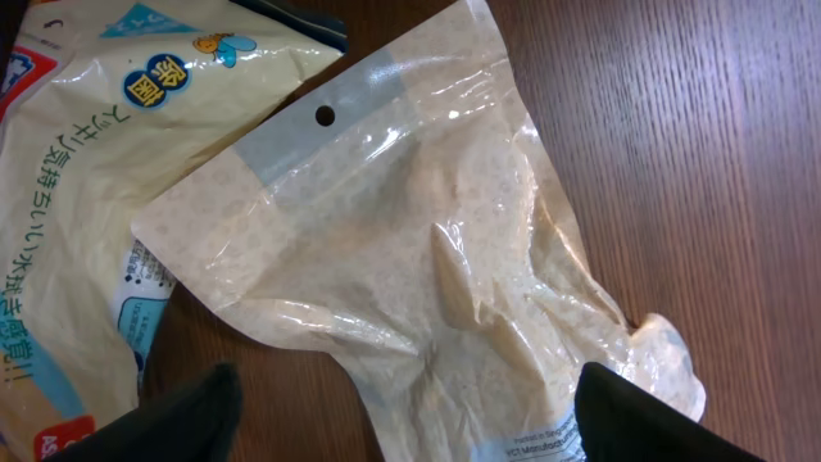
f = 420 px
**Question:** From the tips of the fingers, how far forward along the approach axis is the white plastic packet at (144, 81)?
(a) 2 in
(b) 3 in
**Answer:** b

**Question:** To line the hand up with the white plastic packet at (144, 81), how far left or right, and how far up or down?
(a) 3 in right, 2 in up
(b) 3 in left, 2 in up
(c) 3 in left, 2 in down
(d) 3 in right, 2 in down
**Answer:** b

